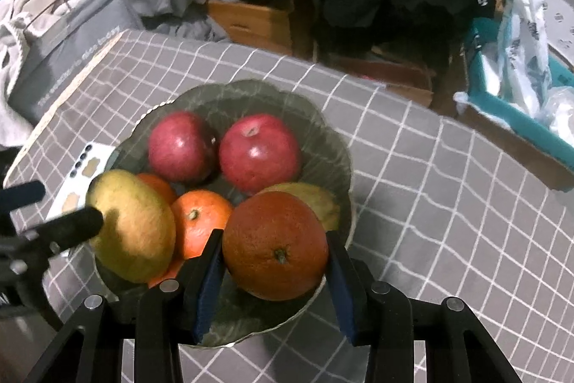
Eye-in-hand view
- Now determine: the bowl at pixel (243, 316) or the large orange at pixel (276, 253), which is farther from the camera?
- the bowl
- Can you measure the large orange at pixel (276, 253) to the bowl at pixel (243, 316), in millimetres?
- approx. 113 millimetres
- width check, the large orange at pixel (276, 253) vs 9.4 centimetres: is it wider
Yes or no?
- no
